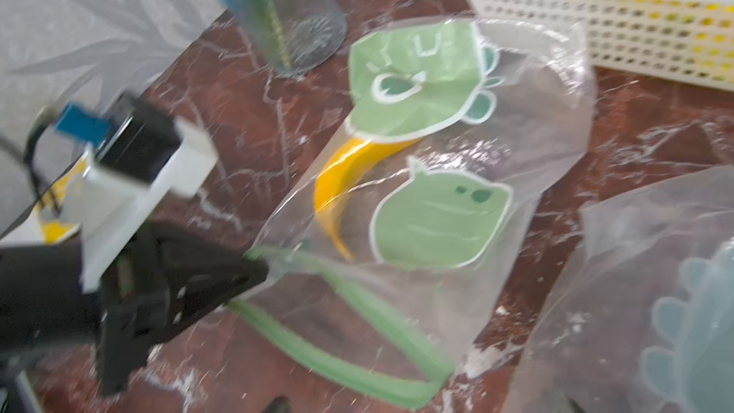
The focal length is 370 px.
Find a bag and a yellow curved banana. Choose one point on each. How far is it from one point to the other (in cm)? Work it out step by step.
Bag: at (444, 127), depth ≈ 29.5 cm
Yellow curved banana: at (361, 154), depth ≈ 31.7 cm
Offset across the image ≈ 7.2 cm
Depth offset = 31.7 - 29.5 = 2.2 cm
Total distance = sqrt(offset across the image^2 + depth offset^2) = sqrt(7.2^2 + 2.2^2) = 7.5 cm
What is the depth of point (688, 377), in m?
0.220
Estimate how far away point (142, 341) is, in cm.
19.9
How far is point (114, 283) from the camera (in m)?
0.194
